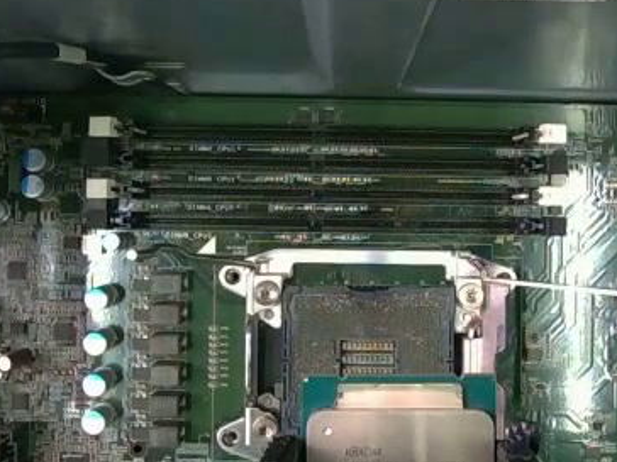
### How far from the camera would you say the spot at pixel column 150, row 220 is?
23.6 cm

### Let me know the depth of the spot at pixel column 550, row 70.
19.2 cm

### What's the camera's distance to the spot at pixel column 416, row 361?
23.2 cm

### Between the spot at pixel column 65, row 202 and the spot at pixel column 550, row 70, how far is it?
16.7 cm

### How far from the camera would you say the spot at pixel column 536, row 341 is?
23.3 cm

